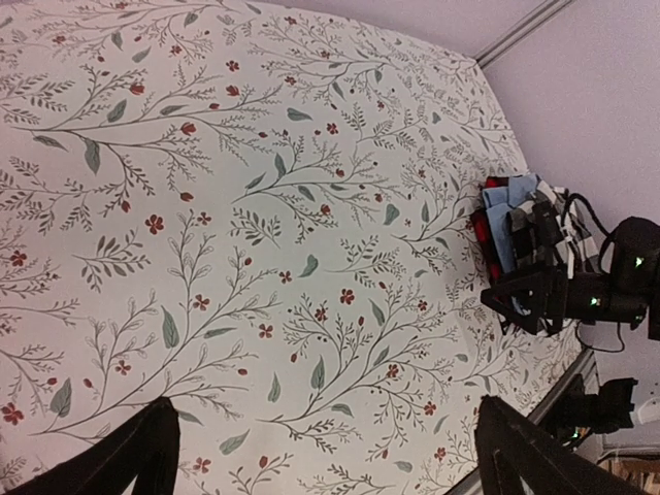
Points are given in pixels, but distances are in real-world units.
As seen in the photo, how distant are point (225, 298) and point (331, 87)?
30.3 centimetres

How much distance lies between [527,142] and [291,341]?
706 mm

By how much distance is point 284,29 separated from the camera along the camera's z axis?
1.395ft

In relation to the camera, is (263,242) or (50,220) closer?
(50,220)

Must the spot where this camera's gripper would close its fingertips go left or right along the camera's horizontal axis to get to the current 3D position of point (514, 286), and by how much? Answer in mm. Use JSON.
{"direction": "right", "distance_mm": 202}

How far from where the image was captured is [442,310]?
41.3cm

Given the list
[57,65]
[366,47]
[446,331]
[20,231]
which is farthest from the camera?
[366,47]

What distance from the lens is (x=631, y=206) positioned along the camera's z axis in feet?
1.694

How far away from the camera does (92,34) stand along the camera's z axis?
0.943 ft

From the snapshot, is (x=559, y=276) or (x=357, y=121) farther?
(x=357, y=121)

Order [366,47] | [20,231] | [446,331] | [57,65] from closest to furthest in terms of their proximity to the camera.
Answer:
[20,231], [57,65], [446,331], [366,47]

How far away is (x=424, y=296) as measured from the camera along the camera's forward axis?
0.404m

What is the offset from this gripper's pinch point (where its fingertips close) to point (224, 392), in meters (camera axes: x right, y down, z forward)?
(-0.086, 0.074, 0.175)

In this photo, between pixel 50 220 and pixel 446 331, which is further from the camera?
pixel 446 331

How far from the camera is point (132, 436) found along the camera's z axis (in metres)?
0.067

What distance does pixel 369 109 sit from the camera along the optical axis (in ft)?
1.489

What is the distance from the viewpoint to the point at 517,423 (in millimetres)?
73

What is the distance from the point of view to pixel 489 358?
434 millimetres

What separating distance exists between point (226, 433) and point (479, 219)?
1.394 ft

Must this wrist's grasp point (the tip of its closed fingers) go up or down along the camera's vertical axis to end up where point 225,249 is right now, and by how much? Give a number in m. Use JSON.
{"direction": "up", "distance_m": 0.046}

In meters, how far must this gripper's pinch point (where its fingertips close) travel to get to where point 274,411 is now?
0.219

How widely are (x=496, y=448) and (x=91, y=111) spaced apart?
384 mm

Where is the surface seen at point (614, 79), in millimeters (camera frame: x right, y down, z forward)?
(579, -328, 491)

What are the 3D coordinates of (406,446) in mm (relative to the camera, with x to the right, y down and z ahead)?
(88, 222, 335)

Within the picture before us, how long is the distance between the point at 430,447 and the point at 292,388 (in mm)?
191

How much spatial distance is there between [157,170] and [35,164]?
0.120m

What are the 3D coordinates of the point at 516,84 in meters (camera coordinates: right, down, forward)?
(0.445, -0.373, 0.688)
